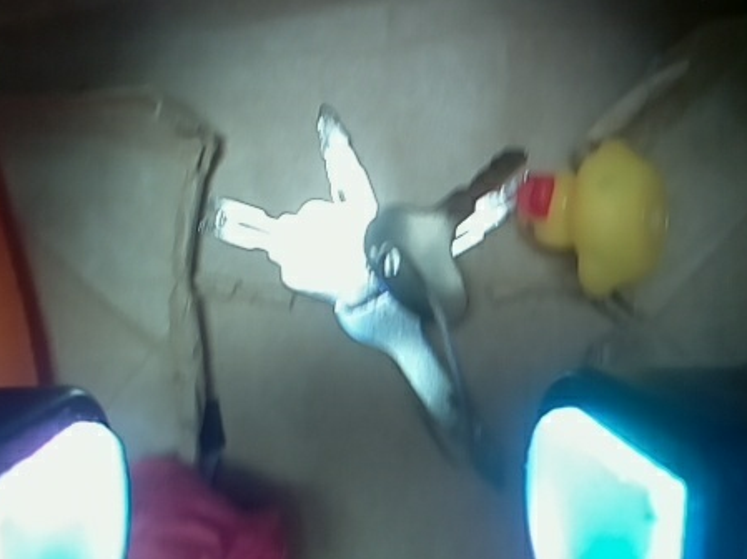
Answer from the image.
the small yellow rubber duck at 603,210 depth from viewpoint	11 centimetres
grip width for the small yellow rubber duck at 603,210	3 centimetres
